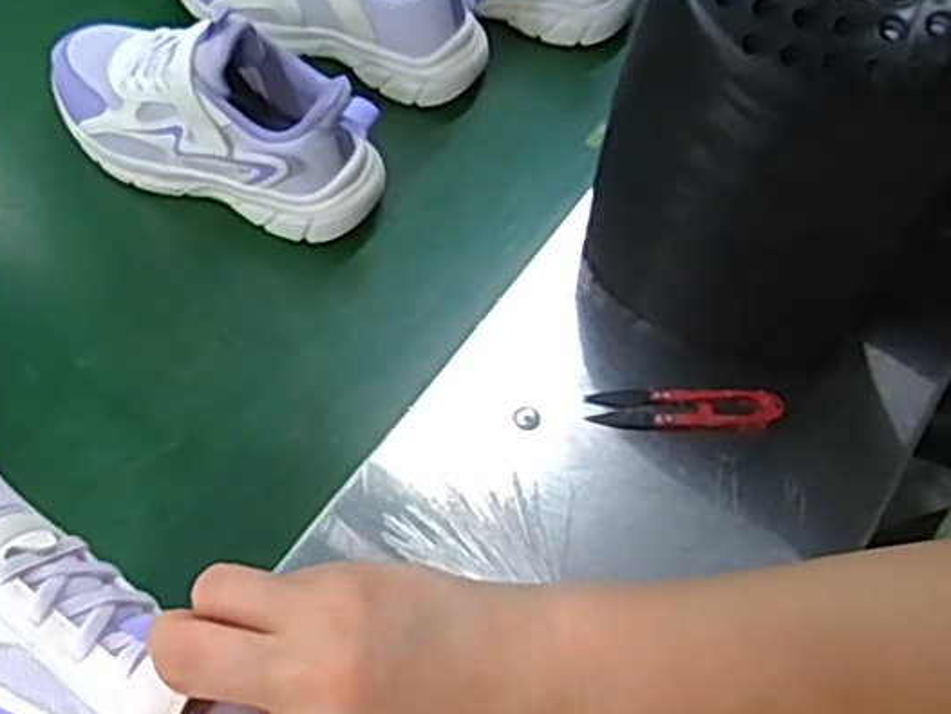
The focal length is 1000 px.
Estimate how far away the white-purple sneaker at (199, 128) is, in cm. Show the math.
Edges: (51, 55), (386, 171)
True size across the view ≈ 21.2 cm
Size in the image = sqrt((386 - 51)^2 + (171 - 55)^2) = 355 px
Depth = focal length * true size / size in the image = 1000 * 21.2 / 355 = 59.7 cm
